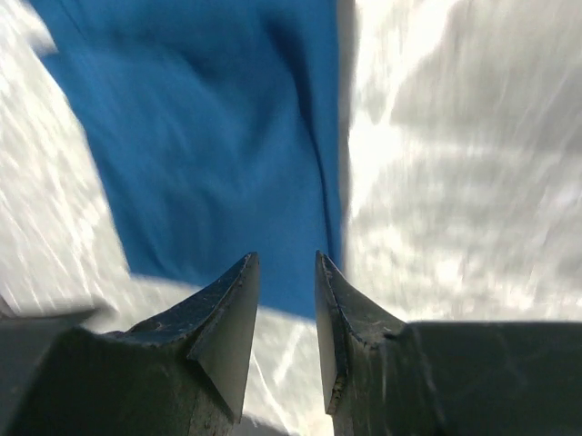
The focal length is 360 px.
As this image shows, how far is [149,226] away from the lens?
31.5 cm

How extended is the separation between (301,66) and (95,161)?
21.1cm

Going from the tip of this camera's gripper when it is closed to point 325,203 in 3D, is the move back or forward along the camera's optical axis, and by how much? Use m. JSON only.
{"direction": "forward", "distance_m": 0.074}

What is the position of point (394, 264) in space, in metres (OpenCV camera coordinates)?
(0.063, 0.032, 0.237)

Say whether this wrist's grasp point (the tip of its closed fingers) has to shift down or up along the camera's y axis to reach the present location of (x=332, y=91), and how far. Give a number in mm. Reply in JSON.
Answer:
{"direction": "up", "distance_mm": 84}

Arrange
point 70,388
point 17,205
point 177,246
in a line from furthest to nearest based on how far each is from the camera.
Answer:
point 17,205 → point 177,246 → point 70,388

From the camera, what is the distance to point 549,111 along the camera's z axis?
157 mm

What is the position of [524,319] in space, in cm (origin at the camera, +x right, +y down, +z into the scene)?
(13.8, 6.3, 21.6)

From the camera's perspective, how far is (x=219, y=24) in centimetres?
19.6

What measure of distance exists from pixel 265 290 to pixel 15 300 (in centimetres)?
61.8

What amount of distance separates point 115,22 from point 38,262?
1.390ft

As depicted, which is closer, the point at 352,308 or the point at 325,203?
the point at 352,308

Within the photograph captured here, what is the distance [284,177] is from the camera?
0.227m

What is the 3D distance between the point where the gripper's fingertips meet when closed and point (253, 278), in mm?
26

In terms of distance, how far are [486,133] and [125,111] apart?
9.37 inches

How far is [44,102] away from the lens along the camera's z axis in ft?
1.013

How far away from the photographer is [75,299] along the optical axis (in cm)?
51.5

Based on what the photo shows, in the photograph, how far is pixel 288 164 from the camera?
22.1 centimetres

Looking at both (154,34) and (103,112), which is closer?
(154,34)

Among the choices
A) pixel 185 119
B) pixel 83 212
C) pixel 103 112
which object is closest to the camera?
pixel 185 119

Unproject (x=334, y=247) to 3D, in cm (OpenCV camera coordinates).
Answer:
(2.4, 2.1, 24.3)

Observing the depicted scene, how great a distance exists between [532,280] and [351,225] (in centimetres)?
10.8

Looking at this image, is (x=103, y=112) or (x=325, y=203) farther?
(x=103, y=112)

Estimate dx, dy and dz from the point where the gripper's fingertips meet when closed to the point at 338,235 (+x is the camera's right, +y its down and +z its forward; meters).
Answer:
(0.032, -0.005, 0.089)

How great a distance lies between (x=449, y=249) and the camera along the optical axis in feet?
0.701

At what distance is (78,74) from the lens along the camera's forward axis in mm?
262
